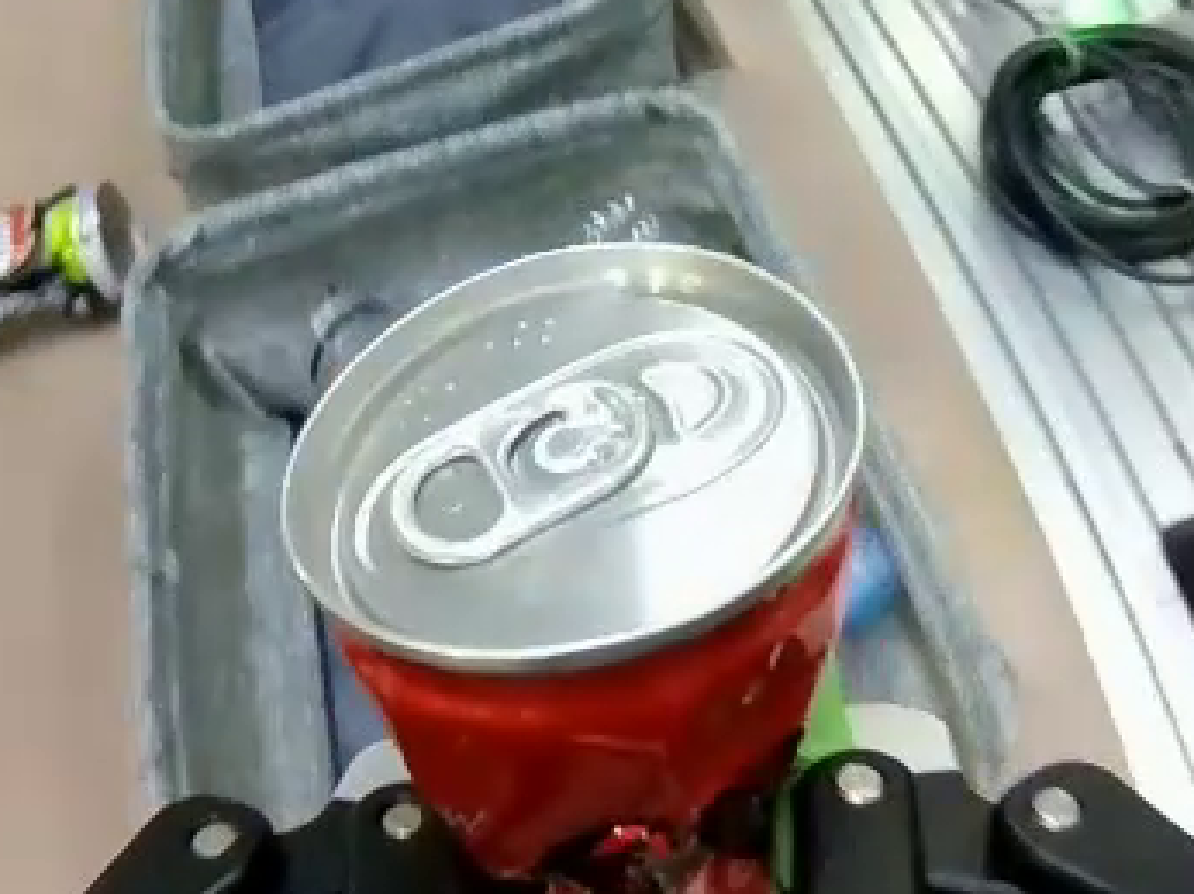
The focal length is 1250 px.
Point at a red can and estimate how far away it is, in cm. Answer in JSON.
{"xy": [571, 488], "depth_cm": 10.2}
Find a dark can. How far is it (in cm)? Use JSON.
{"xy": [50, 257], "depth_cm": 54.9}
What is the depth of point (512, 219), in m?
0.471
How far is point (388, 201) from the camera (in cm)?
45.5
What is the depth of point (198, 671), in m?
0.369
